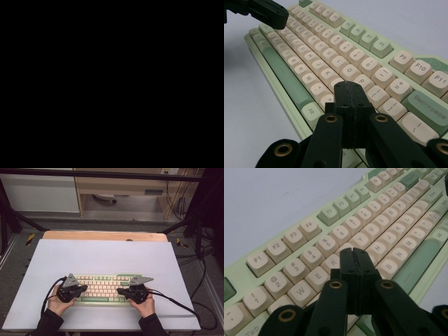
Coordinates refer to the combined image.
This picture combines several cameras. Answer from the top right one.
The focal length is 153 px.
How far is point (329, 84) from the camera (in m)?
0.16
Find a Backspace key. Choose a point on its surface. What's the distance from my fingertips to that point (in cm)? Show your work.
Where the fingertips would meet: pixel (344, 92), depth ≈ 11.2 cm
Backspace key: pixel (430, 111), depth ≈ 11.7 cm
Forward = object depth - fingertip depth = 11.7 - 11.2 = 0.5 cm
Right of the fingertips ≈ 6.6 cm
Down from the fingertips ≈ 1.4 cm
Total distance = sqrt(forward^2 + right^2 + down^2) = sqrt(0.5^2 + 6.6^2 + 1.4^2) = 6.8 cm
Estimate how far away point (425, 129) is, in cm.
11.2
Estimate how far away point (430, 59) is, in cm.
15.0
